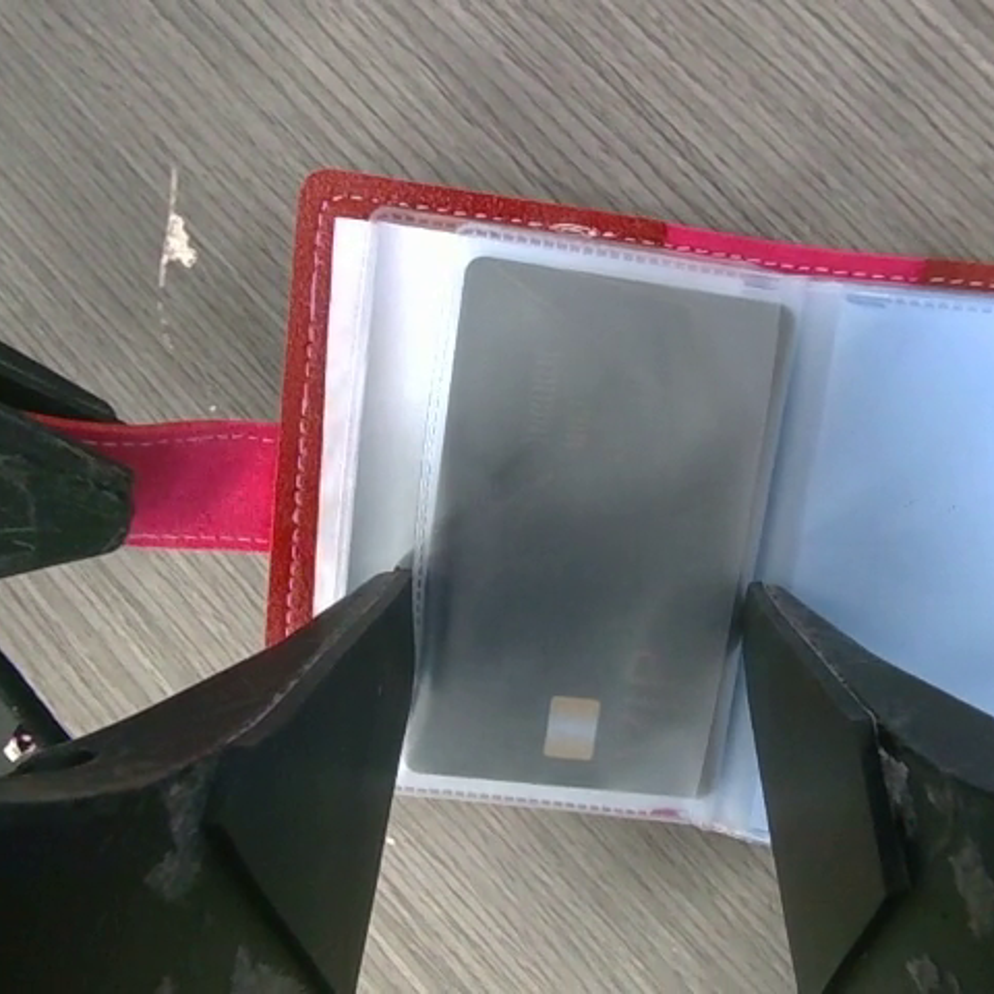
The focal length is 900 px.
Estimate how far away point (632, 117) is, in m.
0.16
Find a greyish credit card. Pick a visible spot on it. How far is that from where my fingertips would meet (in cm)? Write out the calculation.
Where the fingertips would meet: at (572, 601), depth ≈ 14.9 cm
Greyish credit card: at (614, 408), depth ≈ 14.1 cm
Forward = object depth - fingertip depth = 14.1 - 14.9 = -0.8 cm
Right of the fingertips ≈ 0.7 cm
Down from the fingertips ≈ -3.1 cm
Distance = √(forward² + right² + down²) = √((-0.8)² + 0.7² + (-3.1)²) = 3.3 cm
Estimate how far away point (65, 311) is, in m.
0.19
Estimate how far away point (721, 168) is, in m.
0.15
